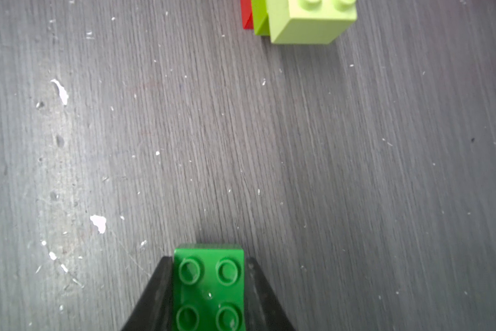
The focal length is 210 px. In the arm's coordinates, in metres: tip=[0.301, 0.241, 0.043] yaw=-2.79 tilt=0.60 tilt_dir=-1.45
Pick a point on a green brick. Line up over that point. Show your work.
Green brick: at (209, 267)
Spot straight below the gripper: (217, 267)
Gap right in the picture ≈ -0.005 m
Gap up in the picture ≈ 0.002 m
Picture right, in the arm's axes = (cos(yaw), sin(yaw)) = (cos(-2.79), sin(-2.79)) = (-0.939, -0.344)
Picture up, in the arm's axes = (-sin(yaw), cos(yaw)) = (0.344, -0.939)
Move = gap right × picture right + gap up × picture up = -0.005 × (-0.939, -0.344) + 0.002 × (0.344, -0.939) = (0.005, 0.000) m
Target = tip + move = (0.301, 0.241) + (0.005, 0.000) = (0.306, 0.241) m
Length of the move = √(0.005² + 0.000²) = 0.005 m
Lined up before moving (within 0.02 m)? 0.005 < 0.02, so yes
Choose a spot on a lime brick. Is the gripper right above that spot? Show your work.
Lime brick: at (255, 4)
Spot straight below the gripper: (217, 267)
Gap right in the picture ≈ 0.023 m
Gap up in the picture ≈ 0.129 m
Picture right, in the arm's axes = (cos(yaw), sin(yaw)) = (cos(-2.79), sin(-2.79)) = (-0.939, -0.344)
Picture up, in the arm's axes = (-sin(yaw), cos(yaw)) = (0.344, -0.939)
Move = gap right × picture right + gap up × picture up = 0.023 × (-0.939, -0.344) + 0.129 × (0.344, -0.939) = (0.023, -0.129) m
Target = tip + move = (0.301, 0.241) + (0.023, -0.129) = (0.324, 0.112) m
Length of the move = √(0.023² + (-0.129)²) = 0.131 m
Lined up (within 0.02 m)? 0.131 ≥ 0.02, so no
